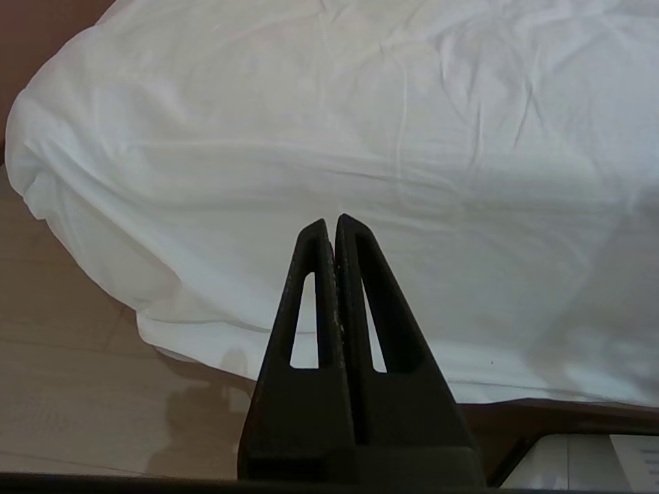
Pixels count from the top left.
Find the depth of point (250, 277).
~16.5 inches
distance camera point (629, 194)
~12.7 inches
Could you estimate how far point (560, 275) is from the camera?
~14.7 inches
